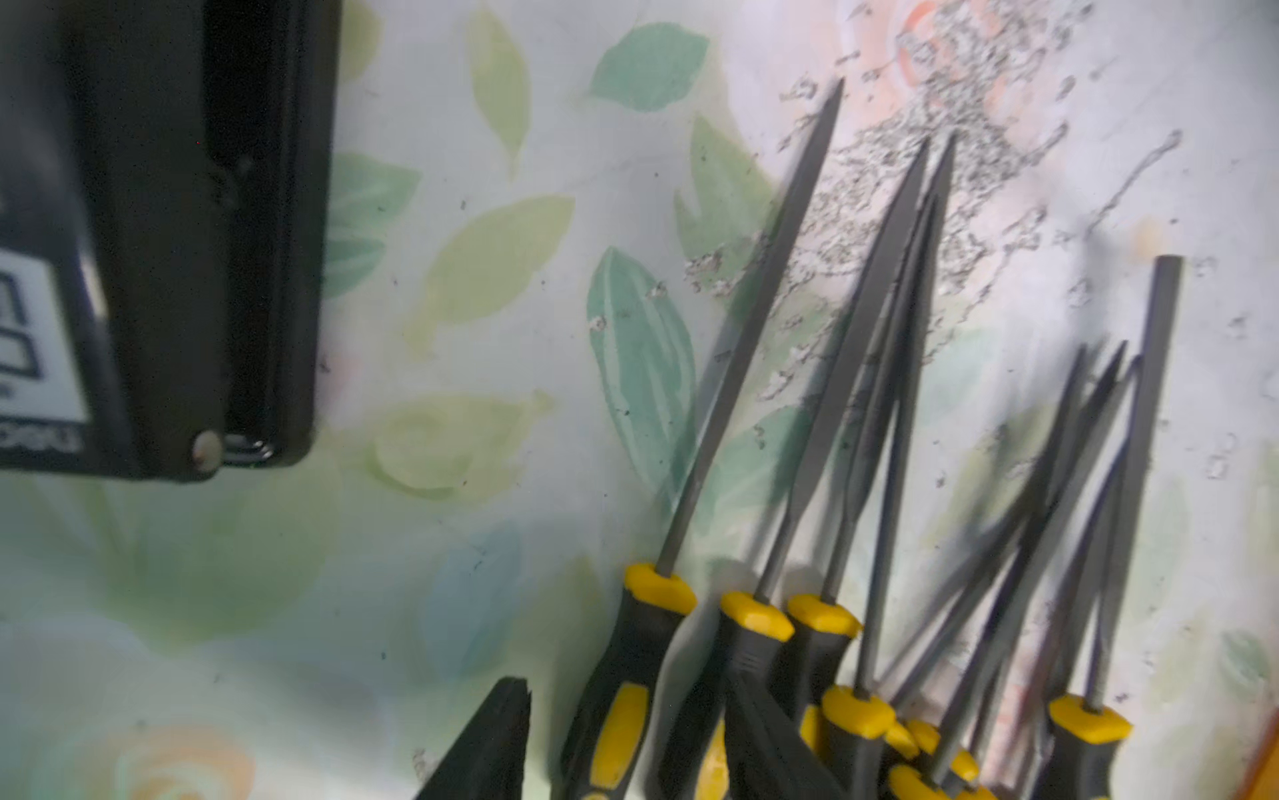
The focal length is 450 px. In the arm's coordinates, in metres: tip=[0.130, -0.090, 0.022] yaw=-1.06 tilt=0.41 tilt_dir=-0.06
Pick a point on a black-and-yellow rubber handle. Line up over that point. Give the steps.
Black-and-yellow rubber handle: at (615, 707)
Going straight down, the gripper lands at: (620, 650)
Error right in the image ≈ -0.002 m
Error up in the image ≈ -0.012 m
Image right, in the arm's axes = (cos(yaw), sin(yaw)) = (cos(-1.06), sin(-1.06)) = (0.489, -0.872)
Image up, in the arm's axes = (-sin(yaw), cos(yaw)) = (0.872, 0.489)
Move = error right * image right + error up * image up = -0.002 * (0.489, -0.872) + (-0.012) * (0.872, 0.489) = (-0.011, -0.004) m
New position = tip + move = (0.130, -0.090) + (-0.011, -0.004) = (0.119, -0.094) m
Distance to move = sqrt((-0.011)^2 + (-0.004)^2) = 0.012 m
Lined up before the move (within 0.02 m)? 0.012 < 0.02, so yes
